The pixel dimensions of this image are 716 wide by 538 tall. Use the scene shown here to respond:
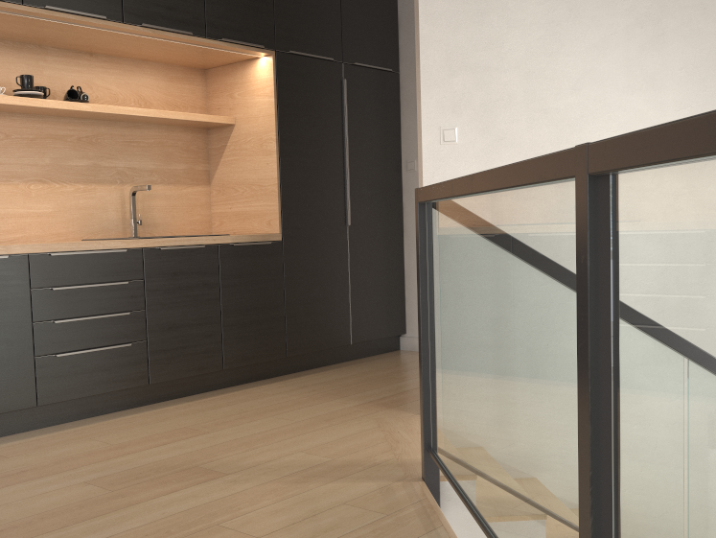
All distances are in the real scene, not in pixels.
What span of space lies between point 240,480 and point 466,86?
6.57ft

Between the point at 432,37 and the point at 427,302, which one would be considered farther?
the point at 432,37

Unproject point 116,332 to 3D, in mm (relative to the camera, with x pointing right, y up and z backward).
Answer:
(-1176, -308, -4077)

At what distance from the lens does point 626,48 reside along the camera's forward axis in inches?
154

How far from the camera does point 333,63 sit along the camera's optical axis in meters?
5.30

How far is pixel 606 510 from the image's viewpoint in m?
1.37

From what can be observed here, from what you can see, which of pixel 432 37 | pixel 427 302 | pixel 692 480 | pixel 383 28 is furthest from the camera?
pixel 383 28

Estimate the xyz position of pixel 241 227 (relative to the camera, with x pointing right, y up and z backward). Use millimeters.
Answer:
(-713, 251, -5152)

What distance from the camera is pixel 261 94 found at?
4.97 m

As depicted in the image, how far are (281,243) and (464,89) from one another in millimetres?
1586

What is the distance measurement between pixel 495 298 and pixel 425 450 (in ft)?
3.50

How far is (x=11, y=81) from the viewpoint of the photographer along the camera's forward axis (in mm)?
4269

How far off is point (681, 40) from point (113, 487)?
309cm

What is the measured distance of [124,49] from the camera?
4.58 metres

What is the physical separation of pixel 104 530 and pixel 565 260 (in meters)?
1.68

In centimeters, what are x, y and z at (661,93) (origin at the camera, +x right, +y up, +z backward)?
(137, 79, -394)

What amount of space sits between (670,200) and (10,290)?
3.18 m

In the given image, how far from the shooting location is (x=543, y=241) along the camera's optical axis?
163 cm

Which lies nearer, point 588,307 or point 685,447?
point 685,447

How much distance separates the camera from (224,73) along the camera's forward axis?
16.9 ft

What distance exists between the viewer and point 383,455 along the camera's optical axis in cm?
326

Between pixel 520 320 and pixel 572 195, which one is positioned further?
pixel 520 320

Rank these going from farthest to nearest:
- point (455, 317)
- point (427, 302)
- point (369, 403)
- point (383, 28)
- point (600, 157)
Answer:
1. point (383, 28)
2. point (369, 403)
3. point (427, 302)
4. point (455, 317)
5. point (600, 157)
